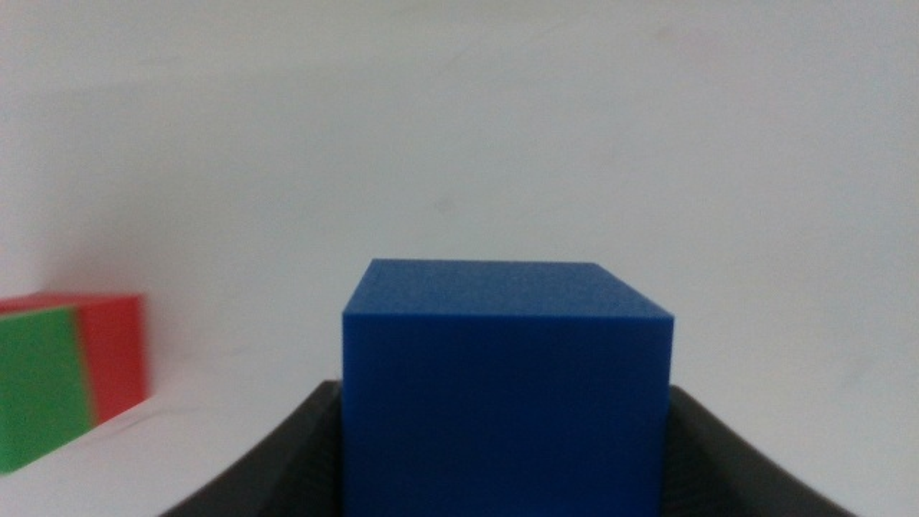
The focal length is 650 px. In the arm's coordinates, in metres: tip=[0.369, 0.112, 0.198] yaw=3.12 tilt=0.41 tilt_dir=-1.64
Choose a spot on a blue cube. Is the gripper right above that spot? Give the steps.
Blue cube: at (506, 382)
Spot straight below the gripper: (490, 437)
Error right in the picture ≈ 0.002 m
Error up in the picture ≈ 0.012 m
Picture right, in the arm's axes = (cos(yaw), sin(yaw)) = (cos(3.12), sin(3.12)) = (-1.000, 0.022)
Picture up, in the arm's axes = (-sin(yaw), cos(yaw)) = (-0.022, -1.000)
Move = error right × picture right + error up × picture up = 0.002 × (-1.000, 0.022) + 0.012 × (-0.022, -1.000) = (-0.002, -0.012) m
Goal = tip + move = (0.369, 0.112) + (-0.002, -0.012) = (0.367, 0.100) m
Length of the move = √((-0.002)² + (-0.012)²) = 0.012 m
Lined up (within 0.02 m)? 0.012 < 0.02, so yes
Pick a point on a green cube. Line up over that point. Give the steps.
Green cube: at (46, 411)
Spot straight below the gripper: (490, 437)
Error right in the picture ≈ -0.162 m
Error up in the picture ≈ -0.016 m (measured in the arm's xy plane; from this camera angle, the point appears above the landing spot)
Picture right, in the arm's axes = (cos(yaw), sin(yaw)) = (cos(3.12), sin(3.12)) = (-1.000, 0.022)
Picture up, in the arm's axes = (-sin(yaw), cos(yaw)) = (-0.022, -1.000)
Move = error right × picture right + error up × picture up = -0.162 × (-1.000, 0.022) + (-0.016) × (-0.022, -1.000) = (0.162, 0.012) m
Goal = tip + move = (0.369, 0.112) + (0.162, 0.012) = (0.531, 0.124) m
Length of the move = √(0.162² + 0.012²) = 0.162 m
Lined up before moving (within 0.02 m)? 0.162 ≥ 0.02, so no
